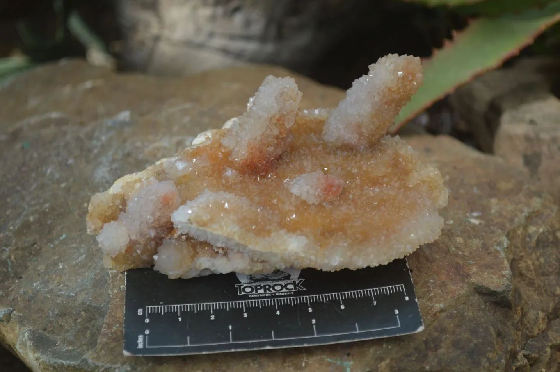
depth reading for the black ruler ... 24.5 cm.
point column 558, row 245 camera range ... 28.9 cm.
the quartz crystal @ column 283, row 189 / the black ruler @ column 268, row 310 distance ... 3.8 cm.
distance from camera to the quartz crystal @ column 283, row 189 ... 24.7 cm.
